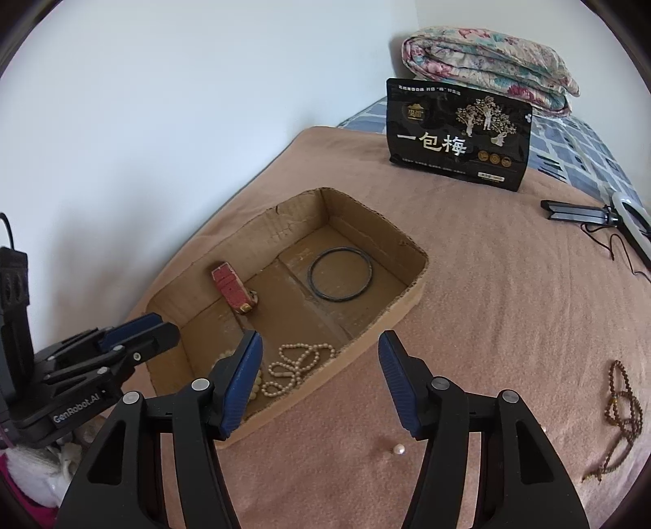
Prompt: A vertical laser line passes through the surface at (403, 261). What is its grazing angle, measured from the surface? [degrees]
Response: approx. 3 deg

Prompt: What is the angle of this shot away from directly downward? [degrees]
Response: approx. 40 deg

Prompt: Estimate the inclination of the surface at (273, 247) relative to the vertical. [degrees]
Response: approx. 16 deg

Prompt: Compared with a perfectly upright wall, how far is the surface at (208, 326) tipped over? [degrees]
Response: approx. 89 deg

